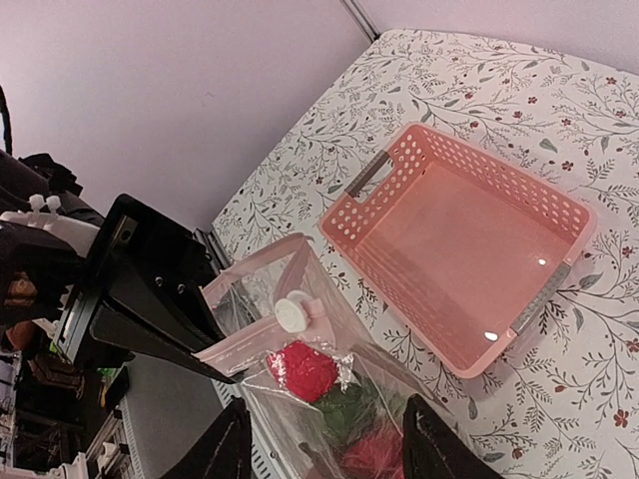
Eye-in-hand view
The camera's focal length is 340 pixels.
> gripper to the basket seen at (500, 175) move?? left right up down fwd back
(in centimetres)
21.5 to the right, 0.0 up and 29.9 forward
